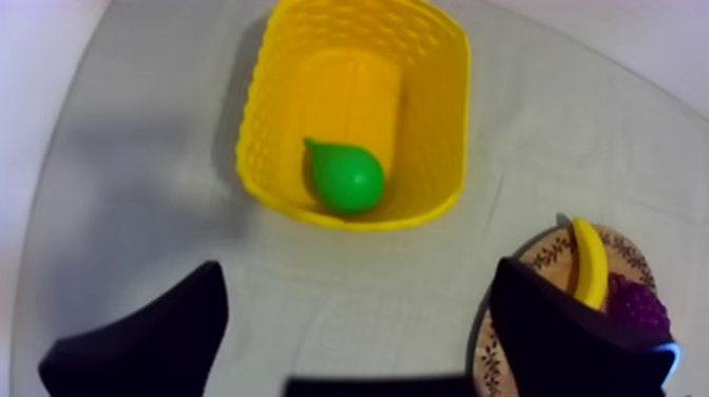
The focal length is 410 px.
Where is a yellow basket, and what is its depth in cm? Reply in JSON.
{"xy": [363, 69], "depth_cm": 44.5}
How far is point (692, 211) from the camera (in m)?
0.513
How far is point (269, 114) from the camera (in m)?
0.376
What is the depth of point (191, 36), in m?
0.420
